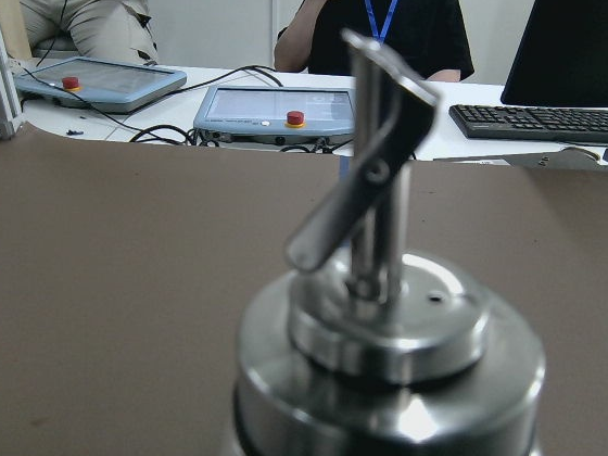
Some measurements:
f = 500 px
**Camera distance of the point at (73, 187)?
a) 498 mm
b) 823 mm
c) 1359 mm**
a)

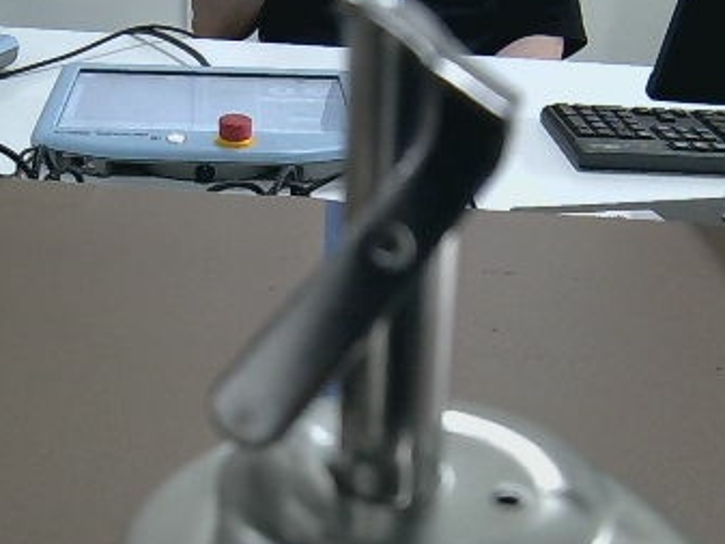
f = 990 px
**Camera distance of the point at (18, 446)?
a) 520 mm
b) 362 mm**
b)

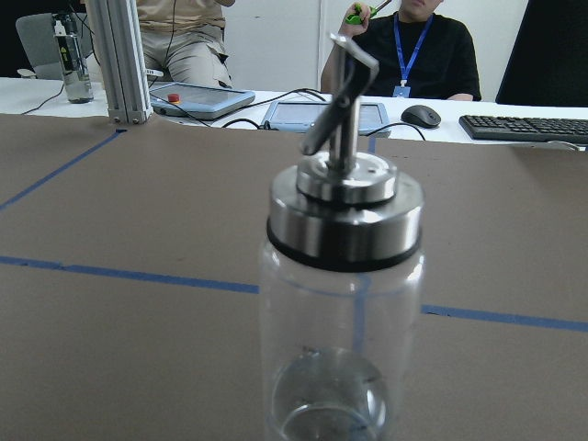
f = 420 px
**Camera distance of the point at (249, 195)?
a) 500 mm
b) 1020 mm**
a)

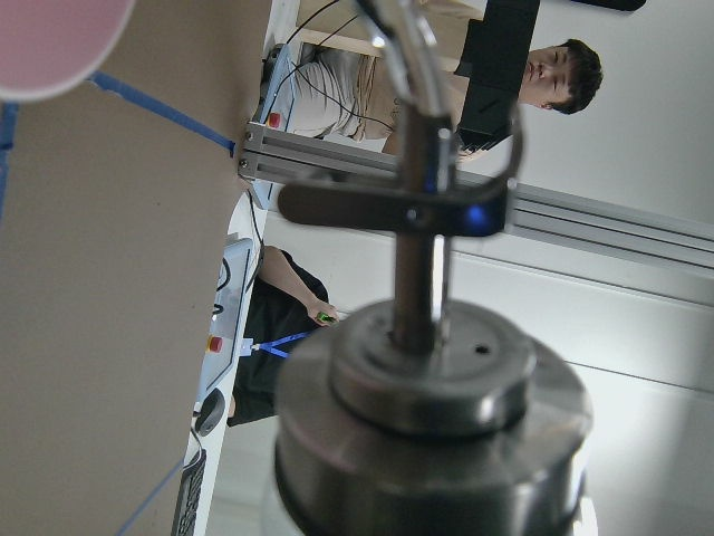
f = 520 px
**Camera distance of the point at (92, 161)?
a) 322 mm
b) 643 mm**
a)

